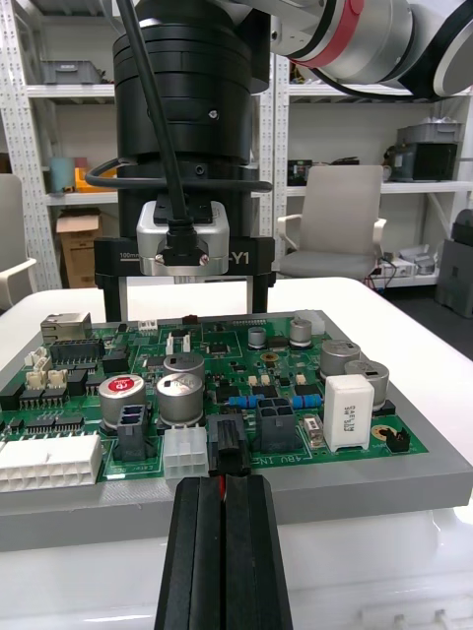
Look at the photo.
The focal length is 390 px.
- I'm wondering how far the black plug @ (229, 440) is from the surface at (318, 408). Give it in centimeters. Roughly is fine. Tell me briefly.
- That's roughly 5 cm.
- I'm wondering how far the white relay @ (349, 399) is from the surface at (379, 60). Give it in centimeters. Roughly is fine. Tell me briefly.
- That's roughly 30 cm.
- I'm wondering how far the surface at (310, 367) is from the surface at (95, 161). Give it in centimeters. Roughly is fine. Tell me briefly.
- That's roughly 265 cm.
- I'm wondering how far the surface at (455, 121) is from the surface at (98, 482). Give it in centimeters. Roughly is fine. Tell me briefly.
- That's roughly 307 cm.
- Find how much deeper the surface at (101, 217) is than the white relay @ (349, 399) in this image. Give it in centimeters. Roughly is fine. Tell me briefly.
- by 231 cm
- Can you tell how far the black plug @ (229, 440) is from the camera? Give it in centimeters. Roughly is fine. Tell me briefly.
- Approximately 12 cm.
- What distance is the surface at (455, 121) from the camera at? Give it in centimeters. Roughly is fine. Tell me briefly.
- 247 cm.
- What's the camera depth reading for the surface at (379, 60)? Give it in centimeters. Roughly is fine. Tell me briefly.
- It's about 30 cm away.
